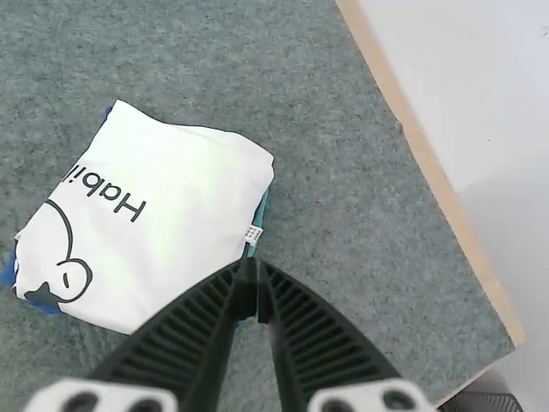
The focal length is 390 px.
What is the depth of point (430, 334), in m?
0.416
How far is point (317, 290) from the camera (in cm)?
38.5
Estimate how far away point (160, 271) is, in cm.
26.4
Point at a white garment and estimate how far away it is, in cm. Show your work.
Pixel: (149, 214)
Edges: (97, 324), (176, 126)
Size in pixels = √((176 − 97)² + (324 − 126)²) = 213 px
Actual size ≈ 15.5 cm
Depth = focal length × actual size ÷ size in pixels = 390 × 15.5 ÷ 213 = 28.4 cm
